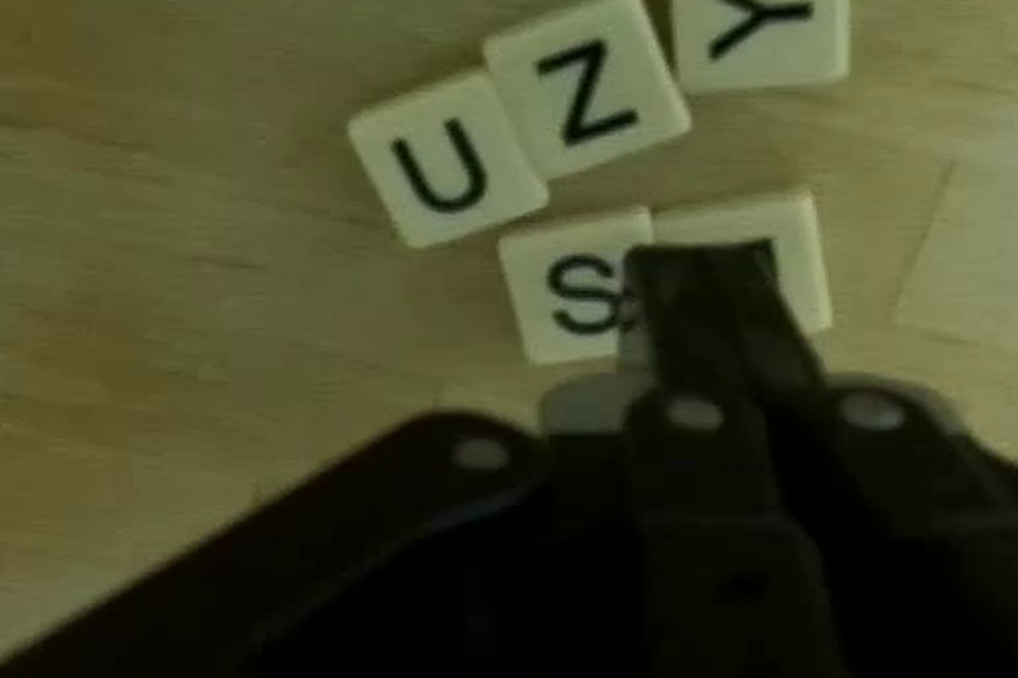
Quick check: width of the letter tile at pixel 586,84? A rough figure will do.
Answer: I'd say 2 cm.
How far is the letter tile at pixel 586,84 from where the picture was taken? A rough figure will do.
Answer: Somewhere near 17 cm.
